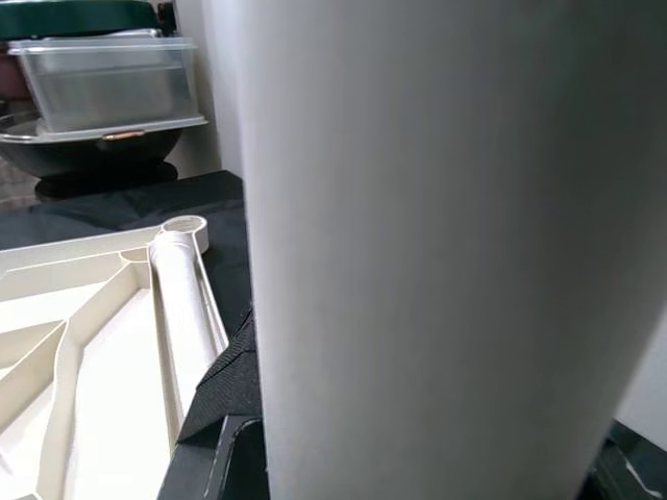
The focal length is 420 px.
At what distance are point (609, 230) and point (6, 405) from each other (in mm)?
382

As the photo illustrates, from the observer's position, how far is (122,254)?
465mm

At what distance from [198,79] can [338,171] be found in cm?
82.4

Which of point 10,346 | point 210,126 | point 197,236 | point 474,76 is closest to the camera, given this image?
point 474,76

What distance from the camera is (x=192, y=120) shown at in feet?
2.48

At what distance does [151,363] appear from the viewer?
13.82 inches

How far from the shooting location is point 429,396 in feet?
0.17

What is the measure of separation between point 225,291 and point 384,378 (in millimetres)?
409

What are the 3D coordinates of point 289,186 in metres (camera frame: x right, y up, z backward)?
(-0.005, 0.006, -0.044)

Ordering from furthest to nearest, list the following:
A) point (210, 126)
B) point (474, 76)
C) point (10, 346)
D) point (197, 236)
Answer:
point (210, 126) > point (197, 236) > point (10, 346) > point (474, 76)

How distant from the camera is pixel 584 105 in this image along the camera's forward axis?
0.04 meters

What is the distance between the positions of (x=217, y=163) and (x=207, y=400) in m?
0.80

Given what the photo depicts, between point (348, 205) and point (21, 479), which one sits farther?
point (21, 479)

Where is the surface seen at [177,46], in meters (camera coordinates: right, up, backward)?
(-0.276, 0.350, -0.729)

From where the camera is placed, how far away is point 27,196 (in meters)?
0.77

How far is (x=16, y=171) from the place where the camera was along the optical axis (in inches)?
29.63

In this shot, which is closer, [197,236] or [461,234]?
[461,234]

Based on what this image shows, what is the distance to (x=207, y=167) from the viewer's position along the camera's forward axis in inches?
32.37

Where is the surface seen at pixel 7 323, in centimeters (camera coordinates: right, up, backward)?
(-31.5, -7.3, -40.2)

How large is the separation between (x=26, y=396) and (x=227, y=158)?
0.55 metres

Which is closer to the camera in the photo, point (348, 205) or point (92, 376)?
point (348, 205)

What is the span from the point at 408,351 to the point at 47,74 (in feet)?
2.73

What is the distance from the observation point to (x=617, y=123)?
0.04 meters
